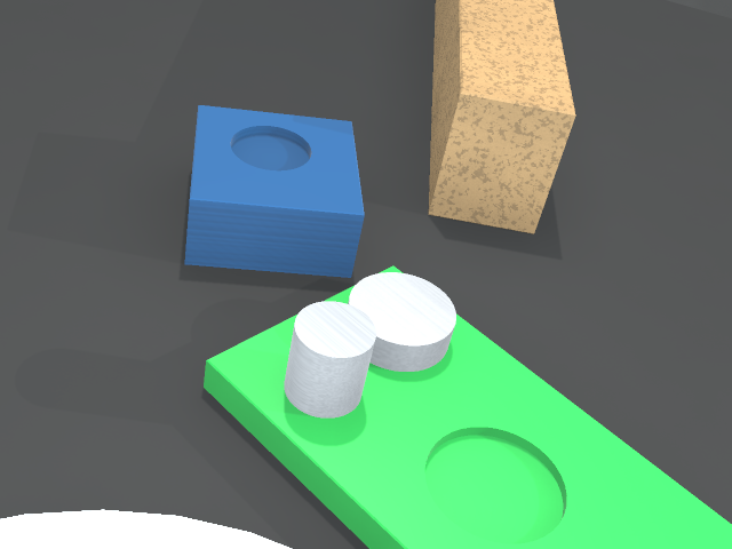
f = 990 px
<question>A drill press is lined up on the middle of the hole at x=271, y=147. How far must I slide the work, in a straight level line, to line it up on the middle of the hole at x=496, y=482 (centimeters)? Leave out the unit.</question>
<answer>16.0</answer>
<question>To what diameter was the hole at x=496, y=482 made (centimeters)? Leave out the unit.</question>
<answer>4.4</answer>
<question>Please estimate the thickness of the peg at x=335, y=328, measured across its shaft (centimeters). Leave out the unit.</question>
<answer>2.5</answer>
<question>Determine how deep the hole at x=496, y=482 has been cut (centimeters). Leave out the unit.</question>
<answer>0.4</answer>
